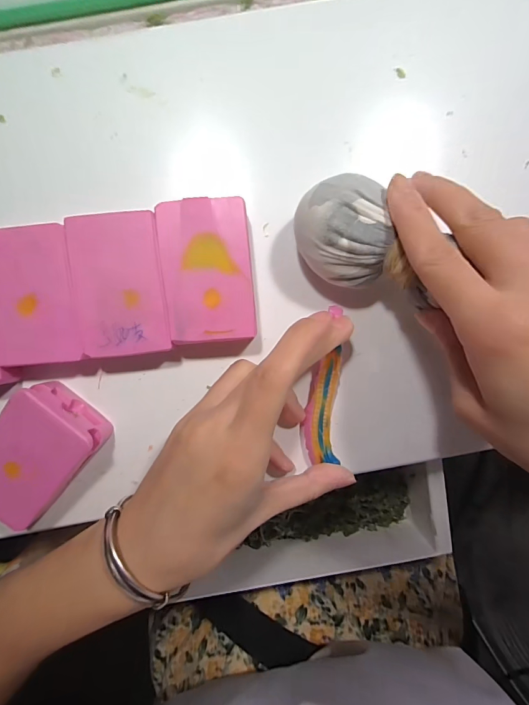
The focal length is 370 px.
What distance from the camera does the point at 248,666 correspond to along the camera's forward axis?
281mm

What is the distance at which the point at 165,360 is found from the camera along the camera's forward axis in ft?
0.688

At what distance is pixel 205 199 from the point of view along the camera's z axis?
0.611 feet

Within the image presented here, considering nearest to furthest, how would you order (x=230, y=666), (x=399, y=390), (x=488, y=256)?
(x=488, y=256)
(x=399, y=390)
(x=230, y=666)

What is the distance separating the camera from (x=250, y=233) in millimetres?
206

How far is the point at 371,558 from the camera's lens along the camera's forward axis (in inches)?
10.82

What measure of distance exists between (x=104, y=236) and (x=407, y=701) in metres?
0.285

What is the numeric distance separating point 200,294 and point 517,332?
0.451 feet

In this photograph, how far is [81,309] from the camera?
0.612 feet

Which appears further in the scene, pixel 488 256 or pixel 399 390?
pixel 399 390

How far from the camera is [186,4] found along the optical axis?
199 millimetres

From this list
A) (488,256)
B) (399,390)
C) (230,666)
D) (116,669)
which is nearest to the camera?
(488,256)

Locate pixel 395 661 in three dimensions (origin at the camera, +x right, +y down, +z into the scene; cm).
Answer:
(8.0, 18.9, 20.7)

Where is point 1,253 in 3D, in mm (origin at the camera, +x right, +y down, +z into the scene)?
(-128, -48, 186)

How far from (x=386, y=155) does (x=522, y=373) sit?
2.711 feet

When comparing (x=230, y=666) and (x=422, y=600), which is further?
(x=422, y=600)

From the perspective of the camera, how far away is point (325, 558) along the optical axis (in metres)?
0.283

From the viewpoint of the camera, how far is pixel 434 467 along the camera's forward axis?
259 millimetres

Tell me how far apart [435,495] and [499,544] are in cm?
69.6

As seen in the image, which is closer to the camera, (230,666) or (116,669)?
(230,666)

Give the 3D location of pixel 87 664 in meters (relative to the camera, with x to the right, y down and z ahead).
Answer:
(-0.156, 0.274, 0.303)

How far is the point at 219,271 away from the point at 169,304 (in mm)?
30

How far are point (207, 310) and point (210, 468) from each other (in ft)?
0.263
